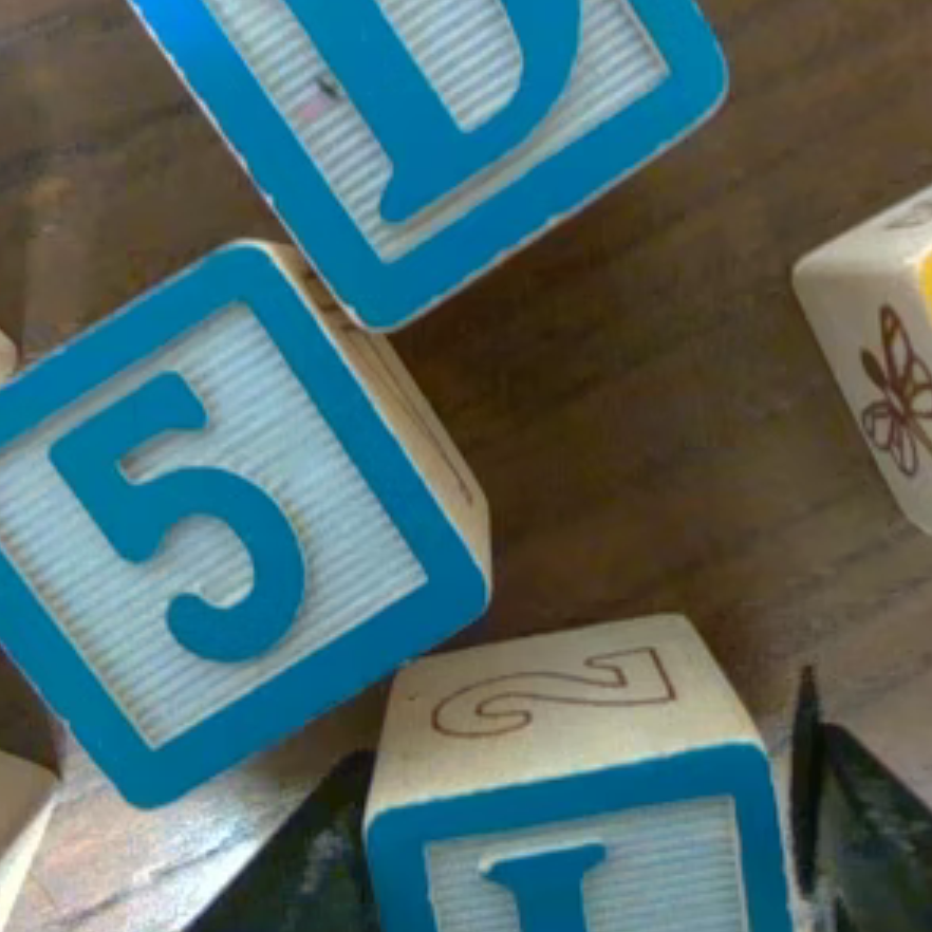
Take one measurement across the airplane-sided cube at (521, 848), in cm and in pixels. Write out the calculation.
Real span ≈ 2.8 cm
Edges: (373, 867), (775, 816)
Span in pixels = sqrt((775 - 373)^2 + (867 - 816)^2) = 405 px
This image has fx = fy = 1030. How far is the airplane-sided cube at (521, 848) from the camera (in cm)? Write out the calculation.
Distance from the camera = focal length * real span / span in pixels = 1030 * 2.8 / 405 = 7.1 cm
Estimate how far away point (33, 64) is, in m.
0.091
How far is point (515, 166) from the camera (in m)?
0.067
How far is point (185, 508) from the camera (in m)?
0.067
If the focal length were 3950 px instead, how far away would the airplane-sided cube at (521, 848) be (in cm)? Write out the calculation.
Distance from the camera = focal length * real span / span in pixels = 3950 * 2.8 / 405 = 27.3 cm
